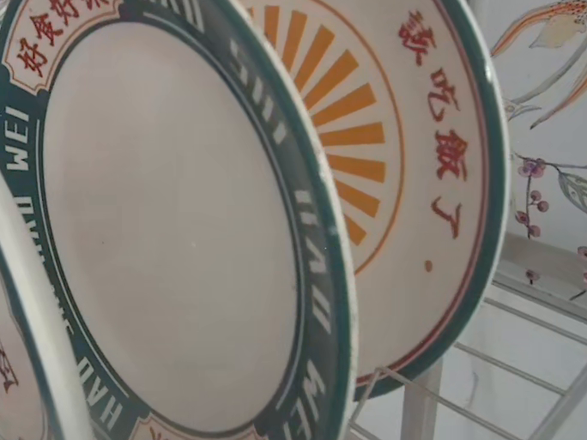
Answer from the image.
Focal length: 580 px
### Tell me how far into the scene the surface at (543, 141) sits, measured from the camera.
75.7 centimetres.

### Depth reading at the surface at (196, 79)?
17.6 centimetres.

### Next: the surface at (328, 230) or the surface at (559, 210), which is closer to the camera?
The surface at (328, 230).

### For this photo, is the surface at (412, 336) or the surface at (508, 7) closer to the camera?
The surface at (412, 336).

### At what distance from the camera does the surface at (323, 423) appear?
16.3 centimetres.

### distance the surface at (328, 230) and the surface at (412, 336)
9.7 centimetres.

